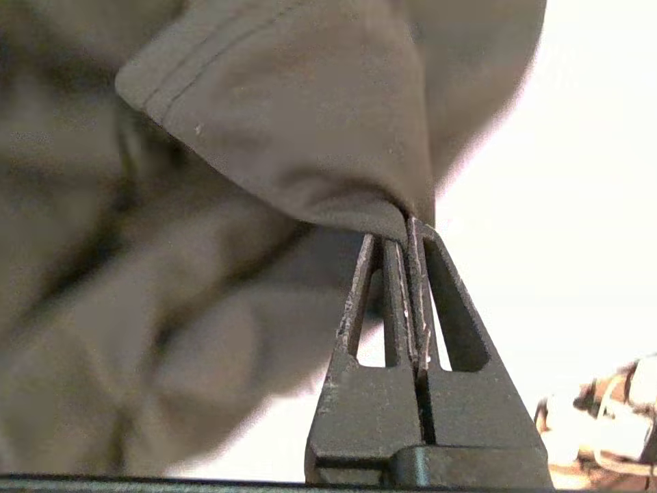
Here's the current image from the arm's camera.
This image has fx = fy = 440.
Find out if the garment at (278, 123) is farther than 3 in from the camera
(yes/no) Yes.
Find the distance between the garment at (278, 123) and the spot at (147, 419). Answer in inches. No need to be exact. 5 in.
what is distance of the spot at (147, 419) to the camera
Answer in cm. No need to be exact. 19 cm.
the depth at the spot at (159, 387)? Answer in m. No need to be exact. 0.18 m.
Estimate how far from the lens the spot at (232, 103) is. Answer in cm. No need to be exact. 15 cm.
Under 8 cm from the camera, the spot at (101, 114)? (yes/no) No.
